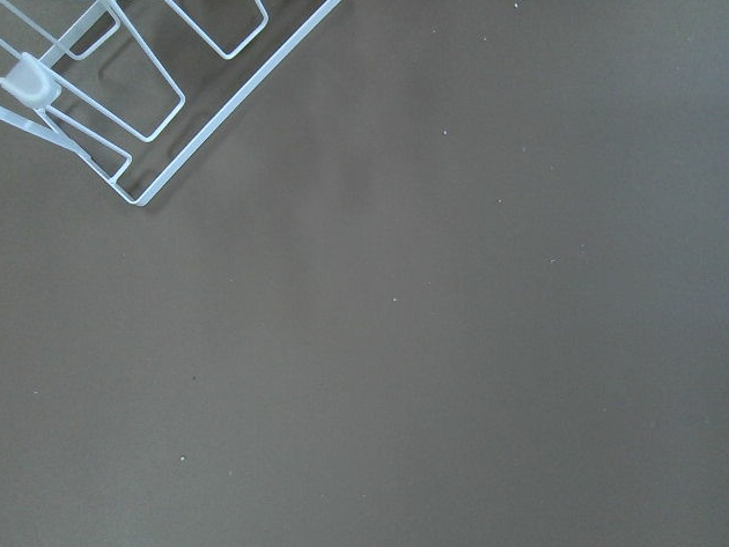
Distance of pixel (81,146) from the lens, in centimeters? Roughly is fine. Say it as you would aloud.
Forty-one centimetres.
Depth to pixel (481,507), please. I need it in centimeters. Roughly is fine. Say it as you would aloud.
Forty centimetres.
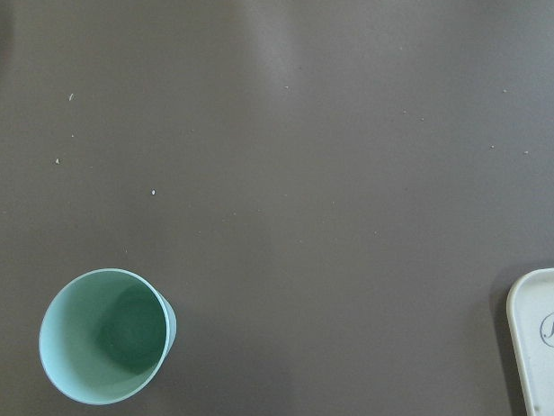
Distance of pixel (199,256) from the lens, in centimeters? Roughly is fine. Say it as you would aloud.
Thirty-four centimetres.
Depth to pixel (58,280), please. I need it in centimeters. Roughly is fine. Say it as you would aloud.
Thirty-three centimetres.
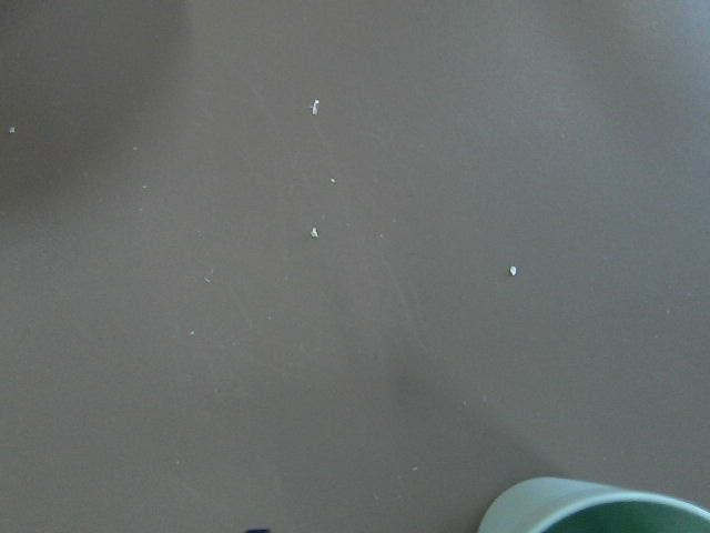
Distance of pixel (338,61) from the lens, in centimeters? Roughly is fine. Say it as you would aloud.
Twenty-four centimetres.
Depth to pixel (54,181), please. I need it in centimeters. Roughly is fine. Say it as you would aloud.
Twenty-four centimetres.
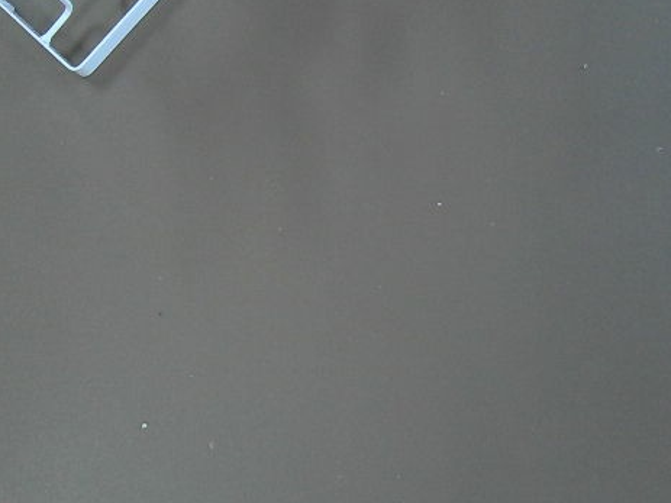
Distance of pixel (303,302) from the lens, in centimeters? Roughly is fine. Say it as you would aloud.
Thirty-seven centimetres.
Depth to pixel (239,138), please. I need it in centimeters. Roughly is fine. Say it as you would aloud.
Thirty-seven centimetres.
